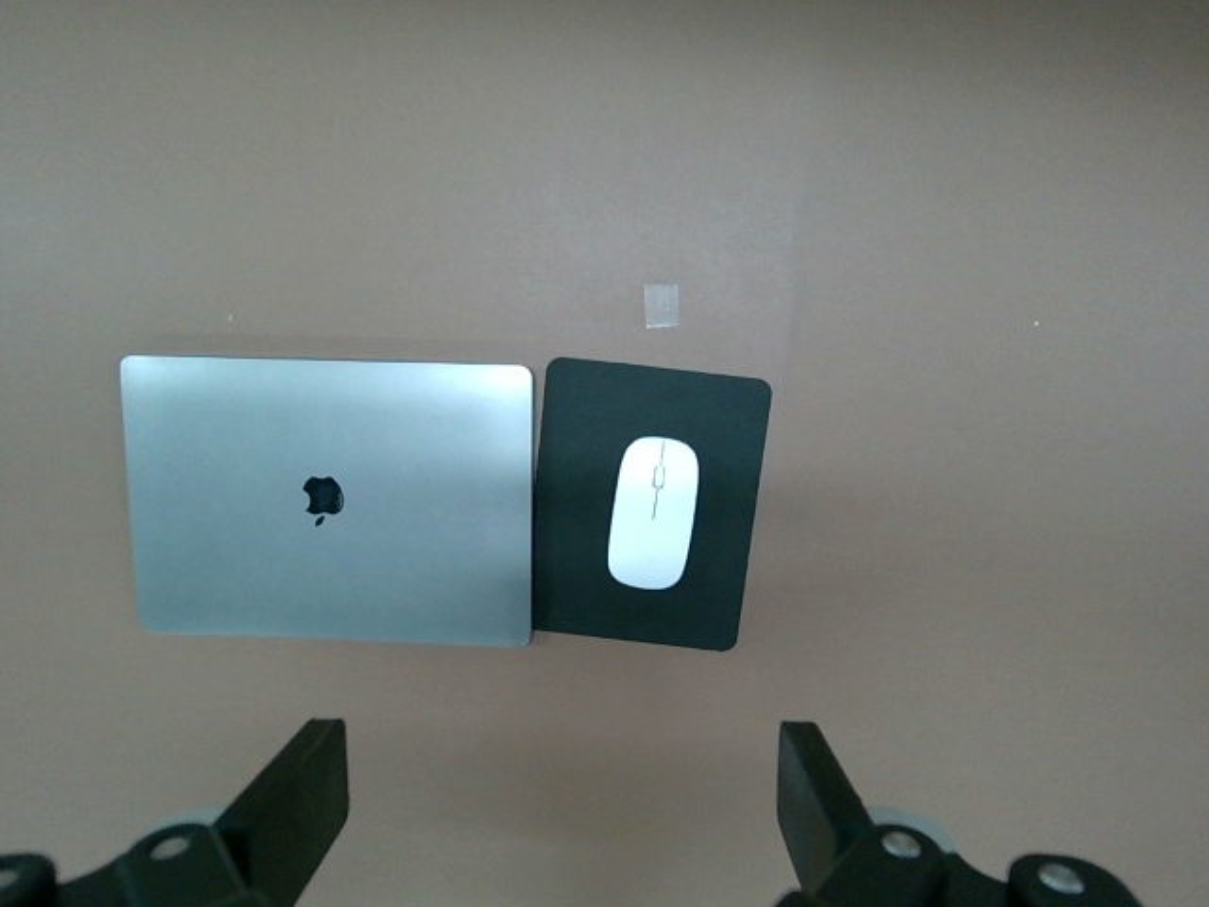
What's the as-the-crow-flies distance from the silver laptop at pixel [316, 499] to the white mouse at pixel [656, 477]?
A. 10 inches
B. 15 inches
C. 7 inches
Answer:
A
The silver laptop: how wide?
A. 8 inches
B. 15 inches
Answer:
A
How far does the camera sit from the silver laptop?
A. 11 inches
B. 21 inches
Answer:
B
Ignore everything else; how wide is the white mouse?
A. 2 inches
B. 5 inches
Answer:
A
